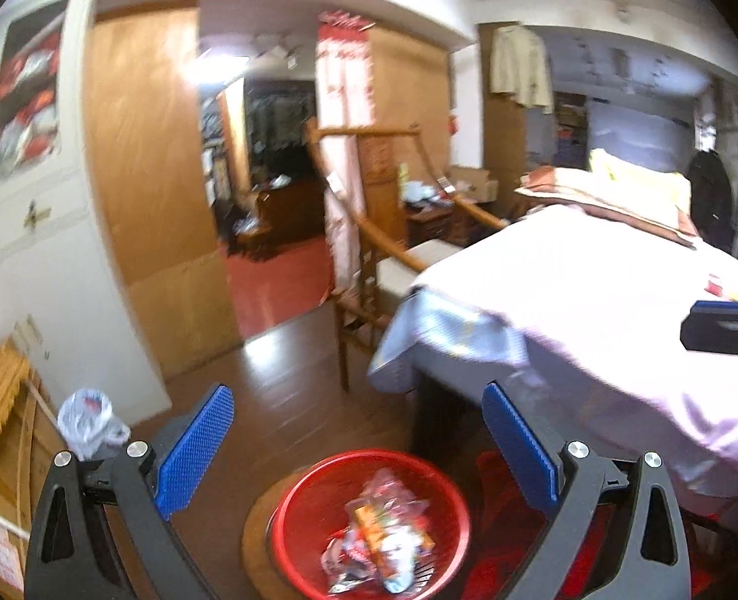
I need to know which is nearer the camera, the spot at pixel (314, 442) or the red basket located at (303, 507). The nearer one is the red basket located at (303, 507).
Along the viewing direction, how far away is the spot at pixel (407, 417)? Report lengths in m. That's 1.085 m.
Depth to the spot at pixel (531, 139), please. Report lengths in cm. The depth is 212.5 cm.
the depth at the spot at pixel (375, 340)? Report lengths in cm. I'd estimate 96.7 cm.
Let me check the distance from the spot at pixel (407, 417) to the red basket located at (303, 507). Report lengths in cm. I get 82.8 cm.
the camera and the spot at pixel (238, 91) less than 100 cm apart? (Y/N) N
